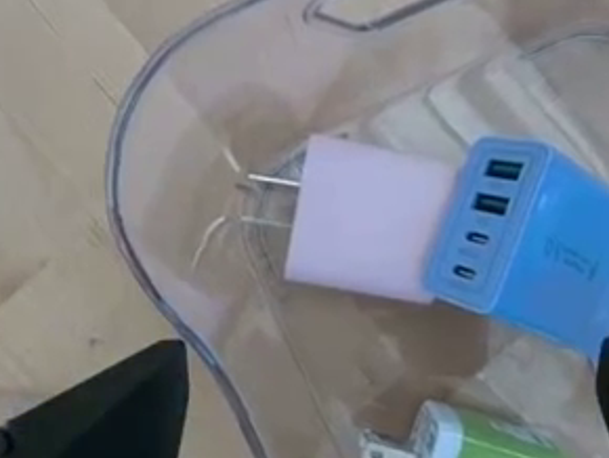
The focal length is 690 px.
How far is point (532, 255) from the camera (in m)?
0.17
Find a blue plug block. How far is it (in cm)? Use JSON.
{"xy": [542, 236], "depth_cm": 17.2}
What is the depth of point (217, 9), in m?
0.22
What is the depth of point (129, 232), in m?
0.22
